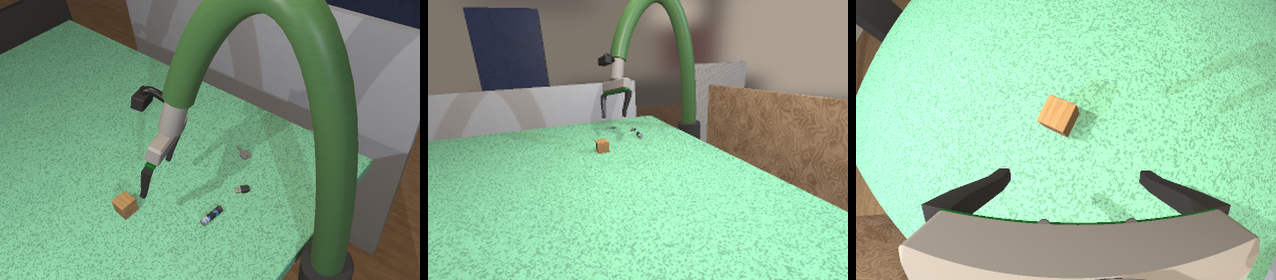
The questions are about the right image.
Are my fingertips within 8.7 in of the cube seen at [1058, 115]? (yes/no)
Yes.

